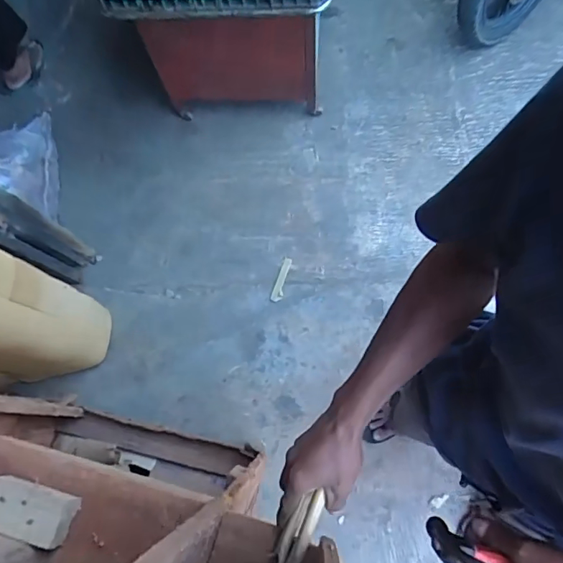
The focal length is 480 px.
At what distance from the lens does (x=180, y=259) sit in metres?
1.549

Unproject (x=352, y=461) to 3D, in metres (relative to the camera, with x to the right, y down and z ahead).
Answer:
(0.077, 0.194, 0.519)

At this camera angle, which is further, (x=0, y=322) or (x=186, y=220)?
(x=186, y=220)

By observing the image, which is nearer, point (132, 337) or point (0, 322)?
point (0, 322)

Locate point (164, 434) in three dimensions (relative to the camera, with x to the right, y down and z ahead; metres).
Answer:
(-0.332, 0.434, 1.367)

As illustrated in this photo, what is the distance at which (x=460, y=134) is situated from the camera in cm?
162.1

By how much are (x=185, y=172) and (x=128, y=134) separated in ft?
0.838

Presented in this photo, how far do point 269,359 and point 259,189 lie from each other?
565mm

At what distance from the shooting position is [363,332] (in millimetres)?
1427

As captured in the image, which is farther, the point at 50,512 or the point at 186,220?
the point at 186,220

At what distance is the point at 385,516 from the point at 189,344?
73.3cm

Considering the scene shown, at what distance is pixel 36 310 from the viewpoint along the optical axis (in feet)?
3.621

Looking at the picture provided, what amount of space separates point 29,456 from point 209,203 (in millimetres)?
1099

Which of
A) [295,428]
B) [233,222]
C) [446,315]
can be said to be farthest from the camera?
[233,222]

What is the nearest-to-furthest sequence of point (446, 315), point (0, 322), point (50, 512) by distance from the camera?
point (446, 315) < point (50, 512) < point (0, 322)

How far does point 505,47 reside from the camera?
1.717m

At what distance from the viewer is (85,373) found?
1423 millimetres

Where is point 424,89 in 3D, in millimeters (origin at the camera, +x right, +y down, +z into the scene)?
(509, -683, 1707)

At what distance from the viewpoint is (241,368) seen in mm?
1444

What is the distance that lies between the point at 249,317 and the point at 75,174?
79.2cm

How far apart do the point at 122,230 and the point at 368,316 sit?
85.6 cm

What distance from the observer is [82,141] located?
1694 millimetres

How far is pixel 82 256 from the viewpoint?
1.506 meters
